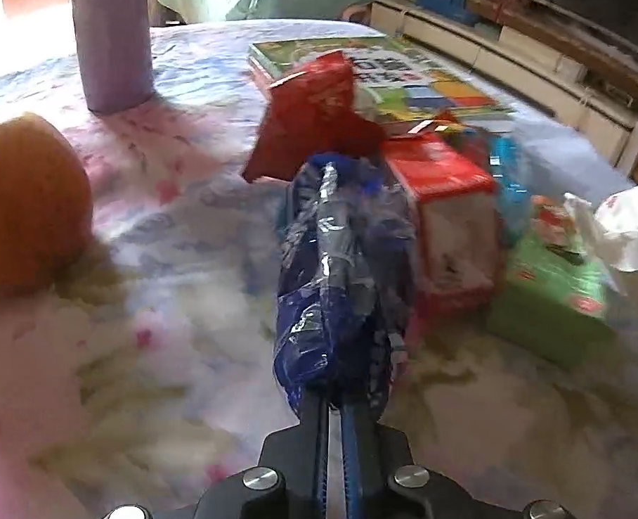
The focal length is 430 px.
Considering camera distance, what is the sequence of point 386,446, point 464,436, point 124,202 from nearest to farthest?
point 386,446, point 464,436, point 124,202

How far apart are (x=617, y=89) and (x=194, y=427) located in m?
1.412

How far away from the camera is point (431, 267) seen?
151mm

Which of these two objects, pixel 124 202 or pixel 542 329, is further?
pixel 124 202

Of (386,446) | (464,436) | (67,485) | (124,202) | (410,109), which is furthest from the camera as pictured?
(410,109)

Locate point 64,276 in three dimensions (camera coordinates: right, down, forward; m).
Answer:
(-0.115, 0.007, 0.174)

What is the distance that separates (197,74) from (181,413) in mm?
301

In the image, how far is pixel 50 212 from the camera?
0.152 meters

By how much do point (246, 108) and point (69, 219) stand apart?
0.173 meters

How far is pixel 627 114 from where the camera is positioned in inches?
38.18

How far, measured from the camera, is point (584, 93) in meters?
1.024

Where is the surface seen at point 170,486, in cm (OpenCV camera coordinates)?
(-4.7, 7.0, 11.7)

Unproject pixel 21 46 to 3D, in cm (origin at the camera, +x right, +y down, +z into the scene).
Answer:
(-163.0, -118.5, 176.3)

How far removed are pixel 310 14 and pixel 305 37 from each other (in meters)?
1.211

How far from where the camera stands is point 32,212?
0.475 feet

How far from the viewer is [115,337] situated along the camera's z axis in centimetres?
15.5

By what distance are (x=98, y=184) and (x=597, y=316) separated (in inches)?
9.83

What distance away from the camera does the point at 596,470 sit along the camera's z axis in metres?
0.125

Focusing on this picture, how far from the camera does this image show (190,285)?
0.584 ft

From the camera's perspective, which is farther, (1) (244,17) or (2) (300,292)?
(1) (244,17)

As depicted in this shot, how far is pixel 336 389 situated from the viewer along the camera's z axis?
0.109 meters

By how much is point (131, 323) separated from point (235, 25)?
42.4cm
